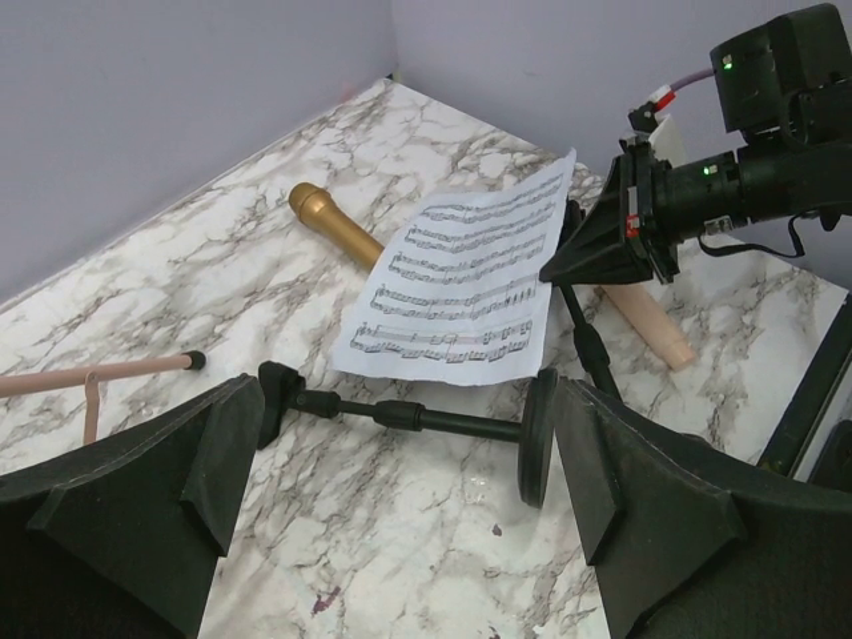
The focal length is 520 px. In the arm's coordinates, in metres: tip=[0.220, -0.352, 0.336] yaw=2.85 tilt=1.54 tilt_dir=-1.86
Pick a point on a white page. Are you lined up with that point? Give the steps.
White page: pixel (450, 306)
Where the gripper would land if lowered vertically: (432, 606)
Gap right in the image ≈ 0.021 m
Gap up in the image ≈ 0.258 m
Image right, in the arm's axes = (cos(yaw), sin(yaw)) = (cos(2.85), sin(2.85)) = (-0.958, 0.287)
Image up, in the arm's axes = (-sin(yaw), cos(yaw)) = (-0.287, -0.958)
Move = gap right * image right + gap up * image up = 0.021 * (-0.958, 0.287) + 0.258 * (-0.287, -0.958) = (-0.094, -0.241) m
New position = tip + move = (0.220, -0.352) + (-0.094, -0.241) = (0.126, -0.593) m
Length of the move = sqrt((-0.094)^2 + (-0.241)^2) = 0.259 m
Lined up (within 0.02 m)? 0.259 >= 0.02, so no
